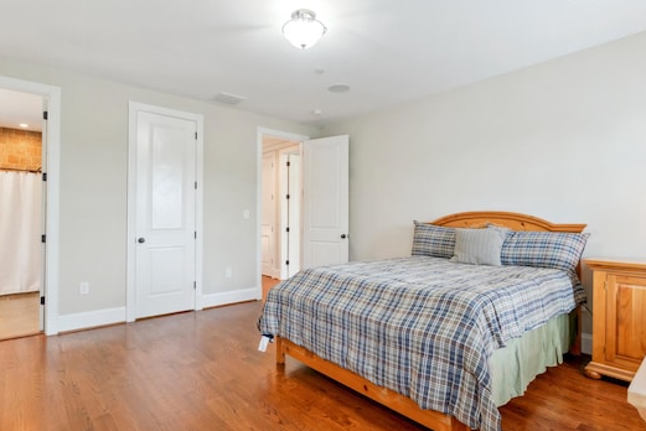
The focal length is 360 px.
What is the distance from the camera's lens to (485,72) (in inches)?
137

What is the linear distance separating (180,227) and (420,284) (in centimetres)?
296

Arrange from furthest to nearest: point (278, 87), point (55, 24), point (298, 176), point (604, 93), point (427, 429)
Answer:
1. point (298, 176)
2. point (278, 87)
3. point (604, 93)
4. point (55, 24)
5. point (427, 429)

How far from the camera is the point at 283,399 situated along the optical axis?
2.19 m

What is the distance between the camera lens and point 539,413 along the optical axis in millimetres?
2099

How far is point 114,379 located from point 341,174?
3.33 meters

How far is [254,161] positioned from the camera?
475cm

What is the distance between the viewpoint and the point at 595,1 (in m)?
2.36

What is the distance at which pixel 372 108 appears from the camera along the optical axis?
15.1 ft

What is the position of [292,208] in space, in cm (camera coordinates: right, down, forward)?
(-57, -12, 645)

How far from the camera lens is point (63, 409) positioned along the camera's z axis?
2.02 meters

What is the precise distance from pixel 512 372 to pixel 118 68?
390 cm

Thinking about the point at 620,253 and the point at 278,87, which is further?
the point at 278,87

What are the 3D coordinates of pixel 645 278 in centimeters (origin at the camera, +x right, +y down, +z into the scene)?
(210, 41, 244)

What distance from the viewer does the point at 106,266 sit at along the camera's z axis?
11.8ft

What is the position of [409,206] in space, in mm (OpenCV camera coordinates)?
(1025, -110, 4344)

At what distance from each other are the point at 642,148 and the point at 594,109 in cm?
47

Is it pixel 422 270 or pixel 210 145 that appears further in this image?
pixel 210 145

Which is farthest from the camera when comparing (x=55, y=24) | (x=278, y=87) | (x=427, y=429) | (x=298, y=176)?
(x=298, y=176)

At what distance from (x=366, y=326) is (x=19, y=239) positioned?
5.31 m

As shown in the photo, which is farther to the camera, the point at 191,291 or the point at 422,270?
the point at 191,291

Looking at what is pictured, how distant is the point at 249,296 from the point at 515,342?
134 inches

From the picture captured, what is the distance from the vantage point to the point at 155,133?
3.93 meters
